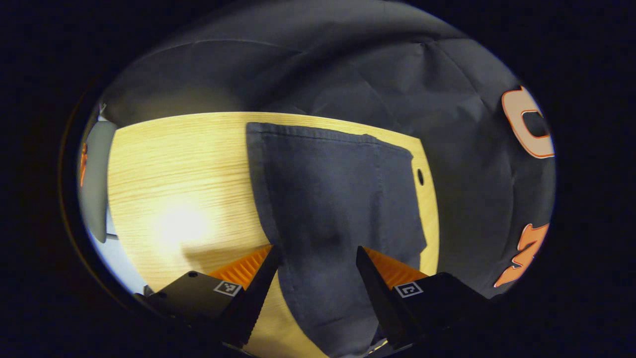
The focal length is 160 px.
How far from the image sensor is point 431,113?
0.461m

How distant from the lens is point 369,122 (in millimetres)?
702

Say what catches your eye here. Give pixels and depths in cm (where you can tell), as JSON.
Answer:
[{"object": "jeans", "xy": [333, 199]}, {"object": "wooden table", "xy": [174, 168]}, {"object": "black cloth wall", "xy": [348, 75], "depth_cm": 50.9}]

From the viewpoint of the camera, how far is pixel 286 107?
0.716m

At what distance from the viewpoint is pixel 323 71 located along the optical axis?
494mm

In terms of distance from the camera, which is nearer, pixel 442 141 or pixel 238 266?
pixel 238 266

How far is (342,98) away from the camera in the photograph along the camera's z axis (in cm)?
62.4

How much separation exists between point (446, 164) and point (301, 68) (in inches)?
28.06

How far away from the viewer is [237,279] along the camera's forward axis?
0.080 m

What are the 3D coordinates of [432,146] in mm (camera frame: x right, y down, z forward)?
(473, -170, 516)

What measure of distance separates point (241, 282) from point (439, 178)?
71.0 cm

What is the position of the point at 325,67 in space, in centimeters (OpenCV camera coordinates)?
(3.3, -51.8, 47.5)

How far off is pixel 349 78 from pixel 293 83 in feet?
0.772

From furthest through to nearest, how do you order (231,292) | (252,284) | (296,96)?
1. (296,96)
2. (252,284)
3. (231,292)

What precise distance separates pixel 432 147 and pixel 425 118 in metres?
0.143

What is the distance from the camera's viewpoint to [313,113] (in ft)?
2.472

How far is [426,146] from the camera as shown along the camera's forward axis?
21.27 inches
